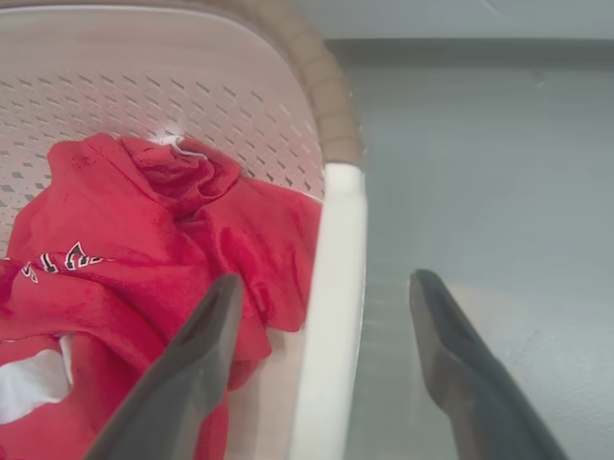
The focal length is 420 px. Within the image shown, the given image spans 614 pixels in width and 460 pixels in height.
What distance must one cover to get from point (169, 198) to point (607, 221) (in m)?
0.19

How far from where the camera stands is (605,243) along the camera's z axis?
179 mm

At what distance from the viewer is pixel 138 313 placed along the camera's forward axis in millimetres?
156

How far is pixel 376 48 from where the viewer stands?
20.9 centimetres

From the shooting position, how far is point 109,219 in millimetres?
161

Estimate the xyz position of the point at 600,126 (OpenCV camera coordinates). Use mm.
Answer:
(129, -46, 180)

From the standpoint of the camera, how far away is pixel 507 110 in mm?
192

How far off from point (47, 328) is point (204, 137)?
9.3cm

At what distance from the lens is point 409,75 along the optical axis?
210 millimetres

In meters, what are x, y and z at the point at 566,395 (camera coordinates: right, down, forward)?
(0.116, 0.074, 0.179)

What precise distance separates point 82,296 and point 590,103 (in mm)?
222

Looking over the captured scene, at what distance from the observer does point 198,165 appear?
7.09 inches

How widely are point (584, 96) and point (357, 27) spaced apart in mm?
106

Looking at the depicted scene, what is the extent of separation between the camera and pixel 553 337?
0.18 m

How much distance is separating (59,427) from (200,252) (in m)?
0.07

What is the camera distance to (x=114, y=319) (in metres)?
0.15

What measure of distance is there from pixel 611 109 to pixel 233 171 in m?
0.17

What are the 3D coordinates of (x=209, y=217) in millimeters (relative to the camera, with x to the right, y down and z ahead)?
(-40, -5, 171)
